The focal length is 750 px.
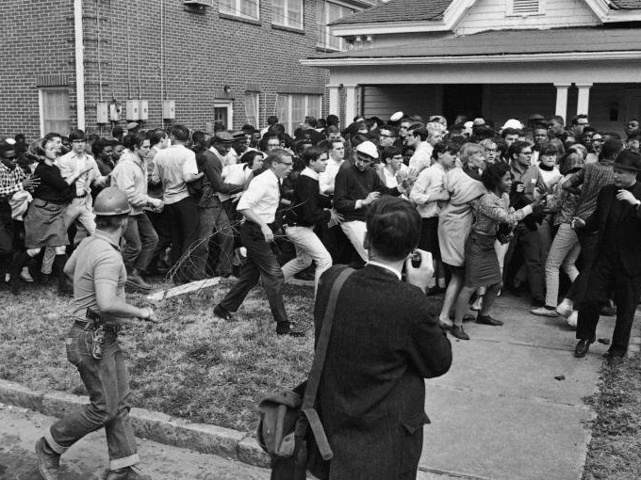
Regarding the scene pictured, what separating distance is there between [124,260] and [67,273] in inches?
178

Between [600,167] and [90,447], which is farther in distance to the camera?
[600,167]

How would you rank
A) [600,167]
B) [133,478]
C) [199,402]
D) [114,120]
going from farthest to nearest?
[114,120]
[600,167]
[199,402]
[133,478]

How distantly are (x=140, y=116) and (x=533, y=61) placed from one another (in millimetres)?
8421

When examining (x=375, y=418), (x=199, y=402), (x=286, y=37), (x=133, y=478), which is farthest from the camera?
(x=286, y=37)

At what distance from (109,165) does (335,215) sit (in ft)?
13.4

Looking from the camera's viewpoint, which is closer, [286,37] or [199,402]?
[199,402]

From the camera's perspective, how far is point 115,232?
4.75 m

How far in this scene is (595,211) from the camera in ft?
22.8

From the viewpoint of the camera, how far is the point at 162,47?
57.9ft

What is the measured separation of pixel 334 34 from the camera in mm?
20305

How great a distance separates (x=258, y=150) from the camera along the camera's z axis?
10640mm

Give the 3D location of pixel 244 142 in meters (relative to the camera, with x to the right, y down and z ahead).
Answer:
(-1.17, -1.50, 11.49)

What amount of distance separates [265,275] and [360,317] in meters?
4.37

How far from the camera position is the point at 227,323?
308 inches

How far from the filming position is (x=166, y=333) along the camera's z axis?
752 centimetres

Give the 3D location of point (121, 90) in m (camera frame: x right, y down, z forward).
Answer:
(-4.40, -3.30, 16.41)

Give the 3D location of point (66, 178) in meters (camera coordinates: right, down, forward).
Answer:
(-3.09, -0.75, 9.04)

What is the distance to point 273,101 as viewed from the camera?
22395 millimetres

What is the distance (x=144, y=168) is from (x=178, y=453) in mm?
4820

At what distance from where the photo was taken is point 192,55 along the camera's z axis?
1864 cm

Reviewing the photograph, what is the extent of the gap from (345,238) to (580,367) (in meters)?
3.38
